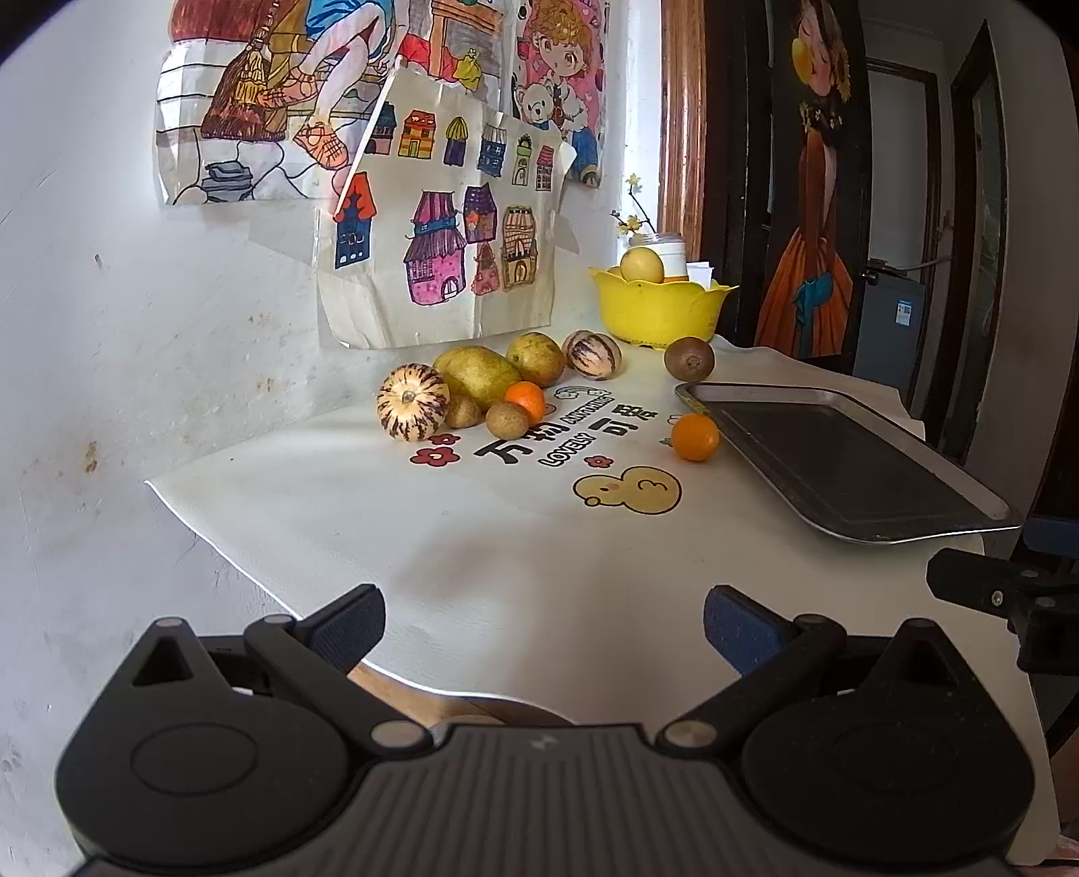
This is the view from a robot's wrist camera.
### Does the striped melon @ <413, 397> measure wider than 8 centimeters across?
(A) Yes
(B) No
(B) No

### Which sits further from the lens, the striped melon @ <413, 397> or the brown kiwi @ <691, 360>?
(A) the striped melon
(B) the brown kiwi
(B) the brown kiwi

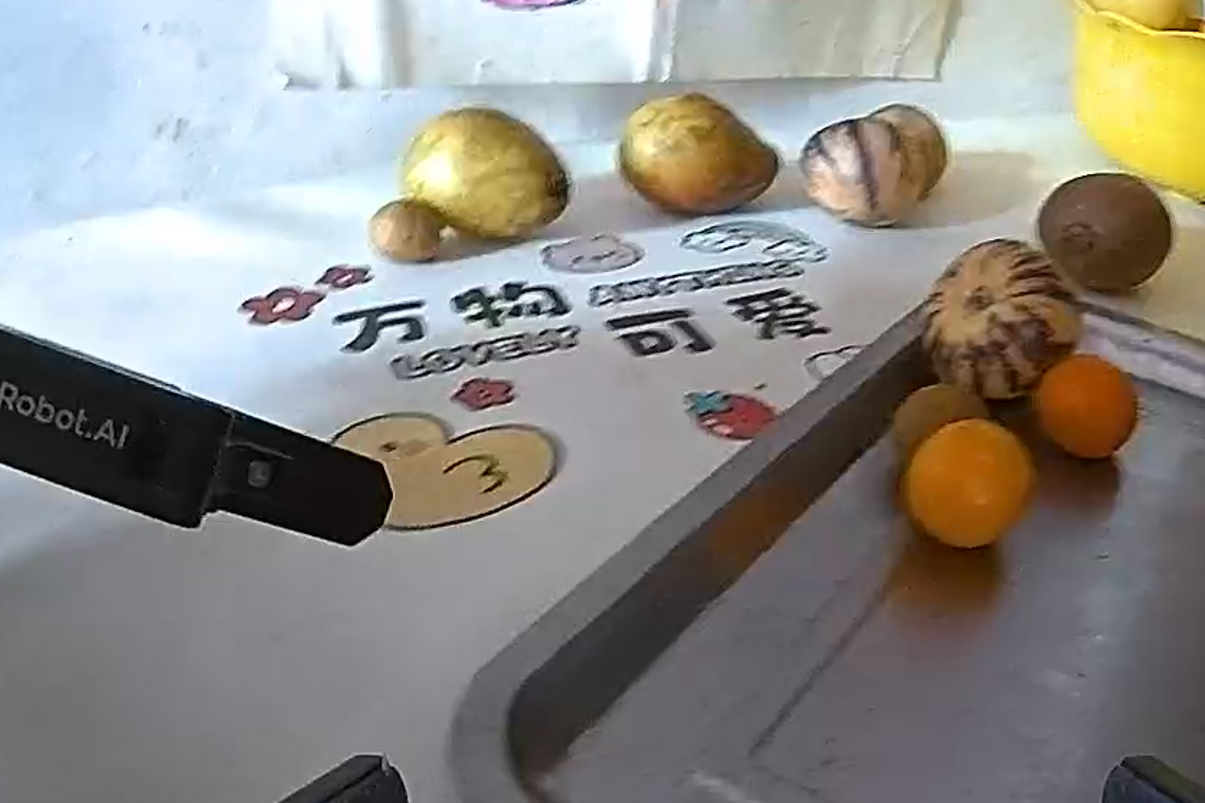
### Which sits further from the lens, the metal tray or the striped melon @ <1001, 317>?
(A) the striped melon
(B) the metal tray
(A) the striped melon

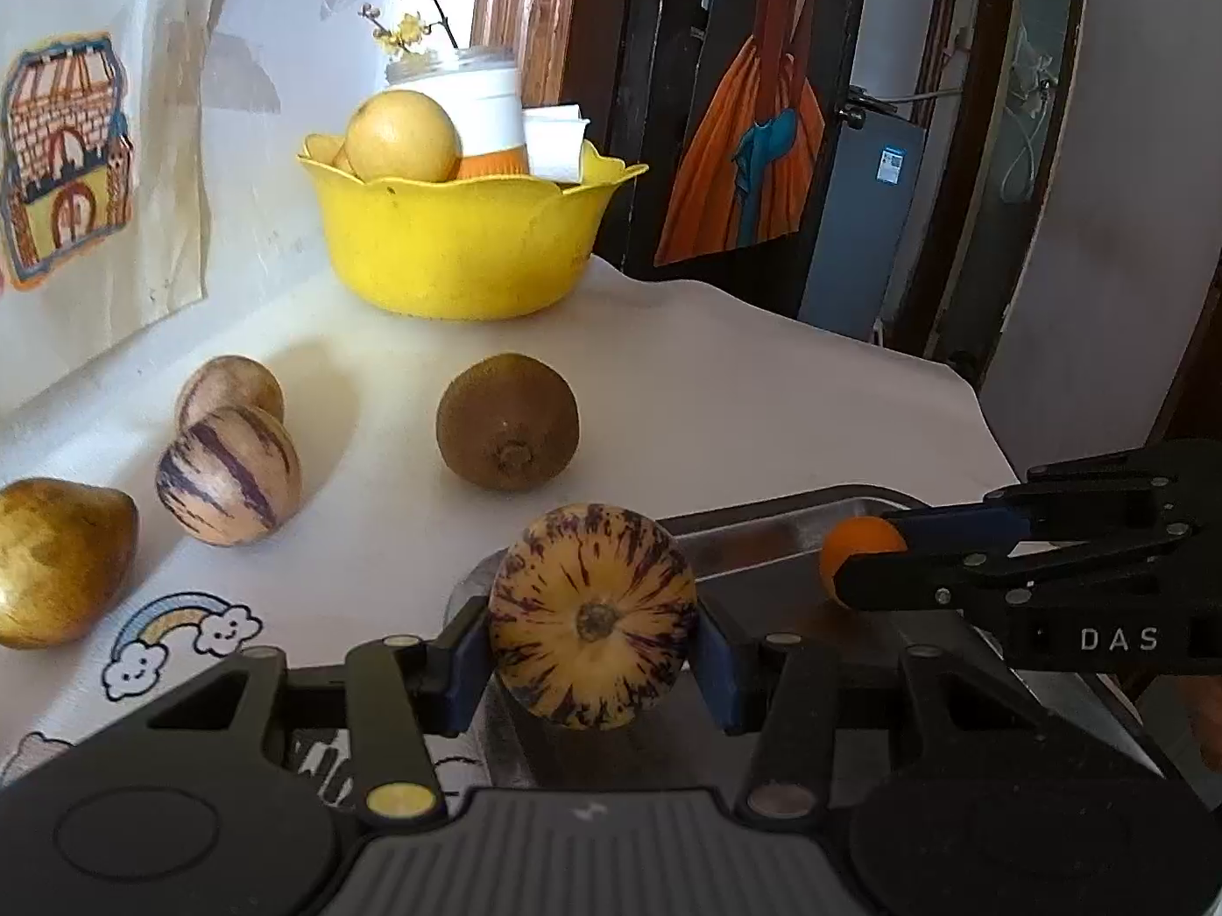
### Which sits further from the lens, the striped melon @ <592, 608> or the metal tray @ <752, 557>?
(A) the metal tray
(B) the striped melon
(A) the metal tray

